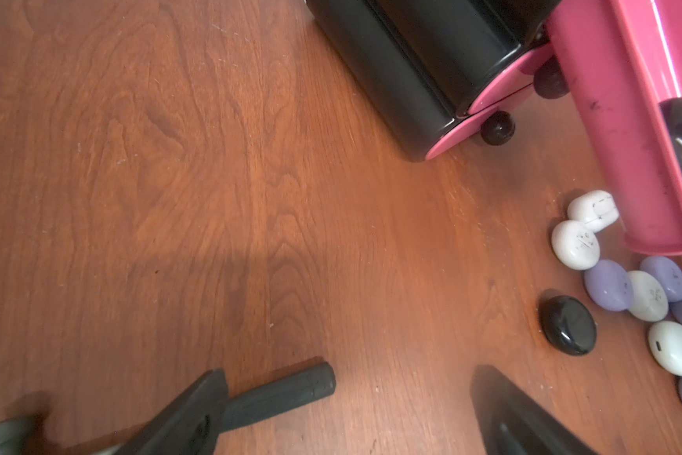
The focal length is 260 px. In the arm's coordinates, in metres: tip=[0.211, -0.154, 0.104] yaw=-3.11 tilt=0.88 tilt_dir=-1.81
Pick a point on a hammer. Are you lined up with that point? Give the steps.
Hammer: pixel (278, 395)
Spot straight below the gripper: (309, 355)
Offset right in the image ≈ -0.021 m
Offset up in the image ≈ -0.020 m
Image right, in the arm's axes = (cos(yaw), sin(yaw)) = (cos(-3.11), sin(-3.11)) = (-1.000, -0.032)
Image up, in the arm's axes = (-sin(yaw), cos(yaw)) = (0.032, -1.000)
Move = offset right · image right + offset up · image up = -0.021 · (-1.000, -0.032) + (-0.020) · (0.032, -1.000) = (0.020, 0.021) m
Goal = tip + move = (0.211, -0.154) + (0.020, 0.021) = (0.231, -0.133) m
Distance to move = √(0.020² + 0.021²) = 0.029 m
Lined up (within 0.02 m)? 0.029 ≥ 0.02, so no
